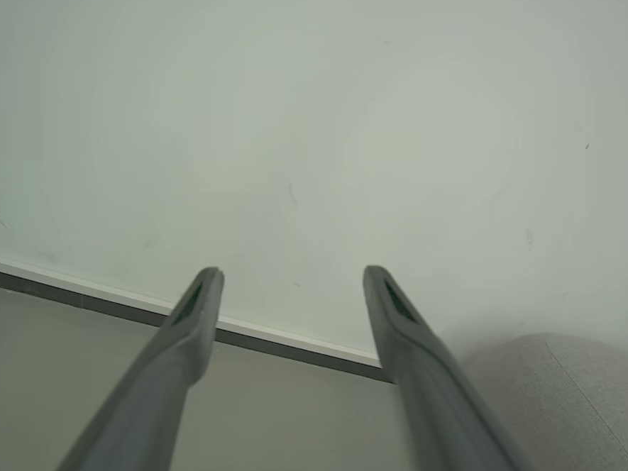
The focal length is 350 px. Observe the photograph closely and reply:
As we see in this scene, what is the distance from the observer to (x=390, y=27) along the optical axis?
461mm

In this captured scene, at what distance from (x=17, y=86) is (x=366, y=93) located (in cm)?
49.6

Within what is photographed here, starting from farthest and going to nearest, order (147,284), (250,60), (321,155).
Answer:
(147,284)
(321,155)
(250,60)

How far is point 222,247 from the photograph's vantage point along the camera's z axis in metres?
0.60

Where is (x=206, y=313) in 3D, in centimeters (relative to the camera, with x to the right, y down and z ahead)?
(-2.8, 2.1, 8.8)

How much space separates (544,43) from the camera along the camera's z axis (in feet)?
1.59

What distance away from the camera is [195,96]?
0.48 metres

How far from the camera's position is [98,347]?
0.59 m

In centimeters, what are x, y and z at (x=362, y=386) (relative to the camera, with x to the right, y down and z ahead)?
(10.9, 34.1, 77.7)

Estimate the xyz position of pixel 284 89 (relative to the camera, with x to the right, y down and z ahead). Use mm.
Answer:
(-42, -204, 486)

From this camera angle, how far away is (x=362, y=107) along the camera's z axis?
1.662 ft

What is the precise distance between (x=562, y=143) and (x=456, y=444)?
25.05 inches

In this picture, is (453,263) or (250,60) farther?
(453,263)

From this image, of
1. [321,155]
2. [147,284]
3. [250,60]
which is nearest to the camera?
[250,60]

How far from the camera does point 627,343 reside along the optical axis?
794mm

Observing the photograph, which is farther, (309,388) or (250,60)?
(309,388)

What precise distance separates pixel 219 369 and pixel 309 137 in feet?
1.55

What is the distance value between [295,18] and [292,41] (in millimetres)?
26

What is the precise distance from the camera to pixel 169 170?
1.729 ft

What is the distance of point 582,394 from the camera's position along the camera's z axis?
1.606 feet

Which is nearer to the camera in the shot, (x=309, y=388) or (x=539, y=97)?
(x=539, y=97)

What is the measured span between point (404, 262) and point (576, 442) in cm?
34.7

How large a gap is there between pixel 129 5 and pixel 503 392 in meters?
0.79
